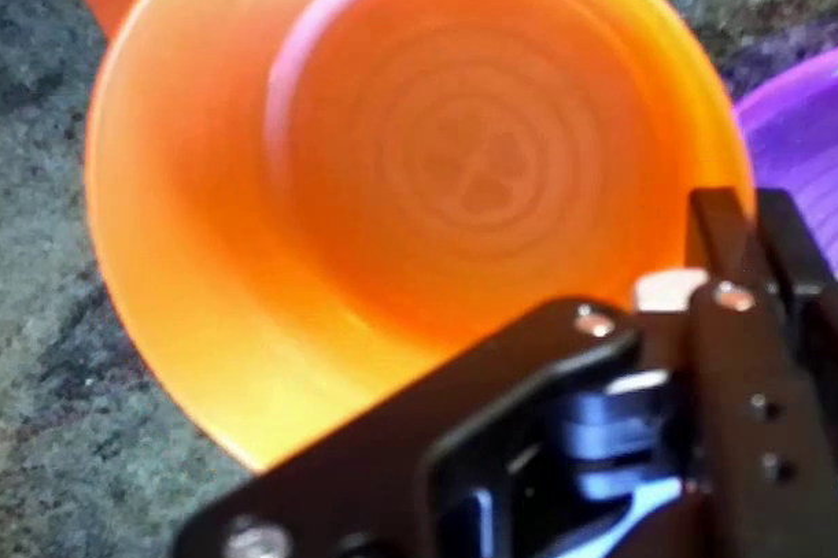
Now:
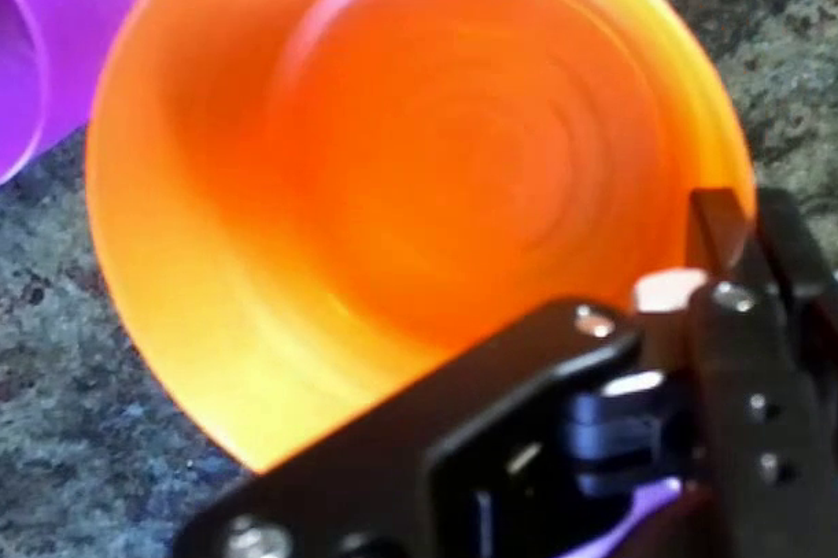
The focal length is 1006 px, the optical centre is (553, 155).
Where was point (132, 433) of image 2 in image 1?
hidden
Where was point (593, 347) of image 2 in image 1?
on the gripper
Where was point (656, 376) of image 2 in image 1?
moved
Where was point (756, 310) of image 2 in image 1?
on the gripper
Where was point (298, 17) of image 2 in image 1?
moved
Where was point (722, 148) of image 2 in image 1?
moved
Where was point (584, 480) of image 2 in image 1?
moved
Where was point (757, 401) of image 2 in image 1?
on the gripper
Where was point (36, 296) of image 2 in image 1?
hidden
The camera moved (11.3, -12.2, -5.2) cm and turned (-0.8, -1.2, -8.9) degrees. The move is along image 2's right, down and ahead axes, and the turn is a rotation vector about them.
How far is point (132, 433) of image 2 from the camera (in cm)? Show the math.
Match in image 1: hidden, so can't triangulate
Estimated depth ≈ 39.2 cm
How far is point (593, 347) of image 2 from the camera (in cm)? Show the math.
Match in image 1: it moves with the camera, so can't triangulate
Estimated depth ≈ 11.6 cm
